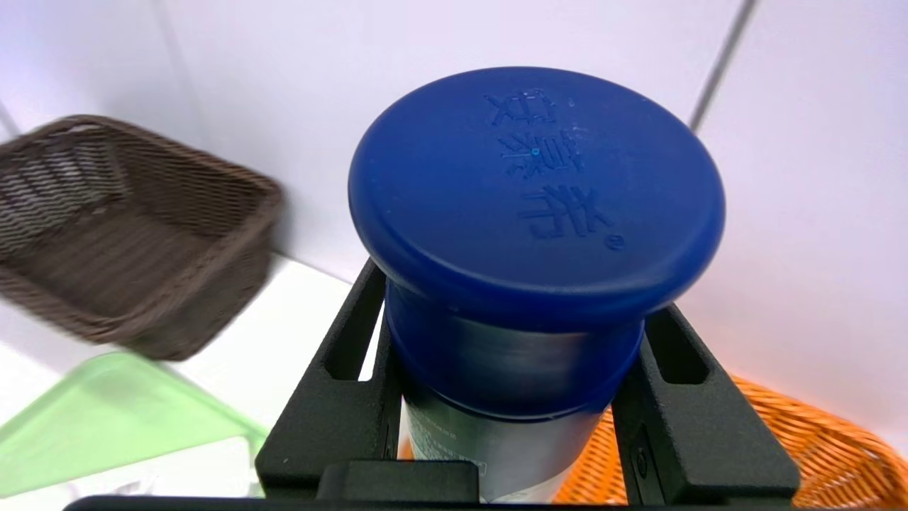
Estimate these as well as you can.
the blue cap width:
51 mm
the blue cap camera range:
62 mm
